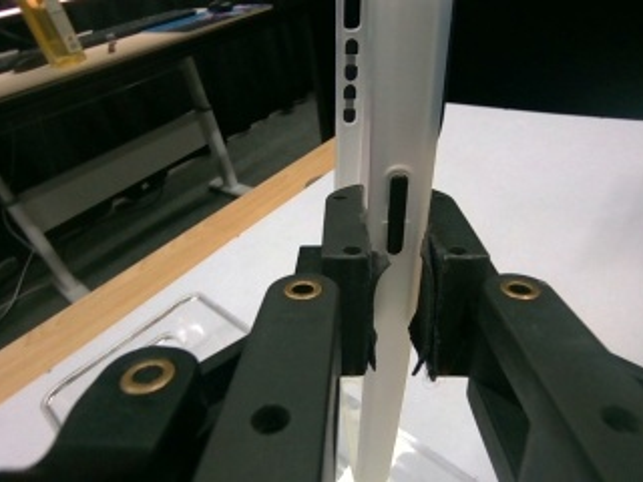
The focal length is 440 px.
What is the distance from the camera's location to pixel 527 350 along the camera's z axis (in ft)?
0.195

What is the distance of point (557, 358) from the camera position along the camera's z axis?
57mm

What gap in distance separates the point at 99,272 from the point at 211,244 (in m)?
1.348

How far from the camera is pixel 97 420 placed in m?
0.053

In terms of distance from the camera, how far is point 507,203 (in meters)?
0.422

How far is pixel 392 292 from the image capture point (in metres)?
0.092

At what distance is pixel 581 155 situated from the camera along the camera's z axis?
468 mm

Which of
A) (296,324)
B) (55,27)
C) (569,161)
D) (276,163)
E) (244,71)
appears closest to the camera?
(296,324)

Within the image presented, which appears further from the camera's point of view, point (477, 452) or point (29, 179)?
point (29, 179)

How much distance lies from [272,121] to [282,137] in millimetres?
287

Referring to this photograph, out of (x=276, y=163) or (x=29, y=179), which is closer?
(x=29, y=179)

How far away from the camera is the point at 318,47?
1.414m

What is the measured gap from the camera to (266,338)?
6.5cm

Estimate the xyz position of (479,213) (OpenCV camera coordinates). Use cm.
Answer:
(15.6, -2.7, 41.8)

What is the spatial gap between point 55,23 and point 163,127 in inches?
27.19

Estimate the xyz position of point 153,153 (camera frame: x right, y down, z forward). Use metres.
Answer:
(-0.648, -0.341, 1.755)

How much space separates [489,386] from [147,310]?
0.372m

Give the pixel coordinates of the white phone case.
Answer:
[394,121]
